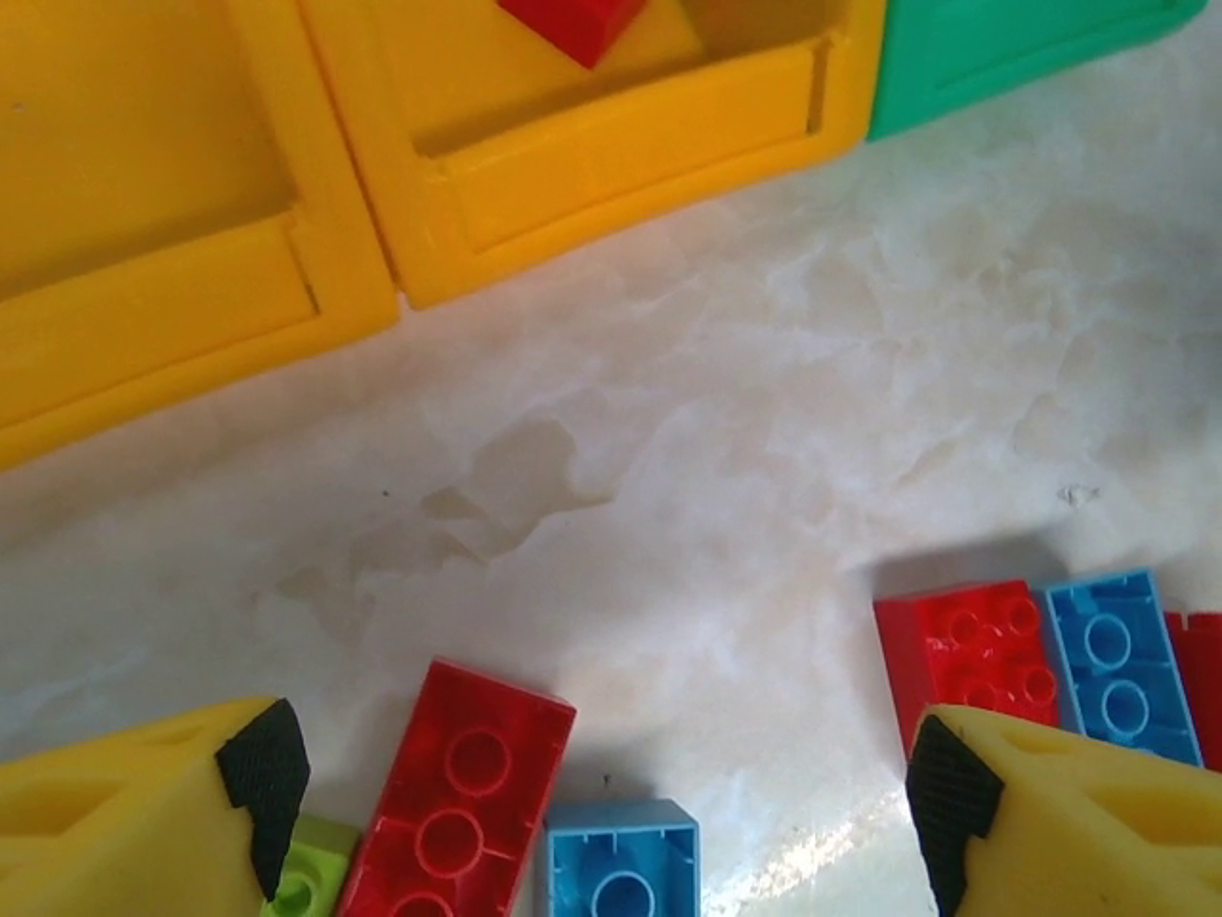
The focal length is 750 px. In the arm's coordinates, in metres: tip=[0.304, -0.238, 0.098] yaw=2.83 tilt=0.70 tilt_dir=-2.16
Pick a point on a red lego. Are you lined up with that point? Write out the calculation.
Red lego: at (443, 851)
Going straight down, the gripper lands at: (534, 695)
Offset right in the picture ≈ -0.018 m
Offset up in the picture ≈ -0.030 m
Picture right, in the arm's axes = (cos(yaw), sin(yaw)) = (cos(2.83), sin(2.83)) = (-0.952, 0.307)
Picture up, in the arm's axes = (-sin(yaw), cos(yaw)) = (-0.307, -0.952)
Move = offset right * picture right + offset up * picture up = -0.018 * (-0.952, 0.307) + (-0.030) * (-0.307, -0.952) = (0.026, 0.023) m
Target = tip + move = (0.304, -0.238) + (0.026, 0.023) = (0.330, -0.215) m
Length of the move = sqrt(0.026^2 + 0.023^2) = 0.035 m
Lined up (within 0.02 m)? 0.035 >= 0.02, so no
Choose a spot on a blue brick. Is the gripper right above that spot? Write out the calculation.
Blue brick: at (1104, 629)
Going straight down, the gripper lands at: (534, 695)
Offset right in the picture ≈ 0.142 m
Offset up in the picture ≈ 0.013 m
Picture right, in the arm's axes = (cos(yaw), sin(yaw)) = (cos(2.83), sin(2.83)) = (-0.952, 0.307)
Picture up, in the arm's axes = (-sin(yaw), cos(yaw)) = (-0.307, -0.952)
Move = offset right * picture right + offset up * picture up = 0.142 * (-0.952, 0.307) + 0.013 * (-0.307, -0.952) = (-0.139, 0.031) m
Target = tip + move = (0.304, -0.238) + (-0.139, 0.031) = (0.165, -0.207) m
Length of the move = sqrt((-0.139)^2 + 0.031^2) = 0.142 m
Lined up (within 0.02 m)? 0.142 >= 0.02, so no
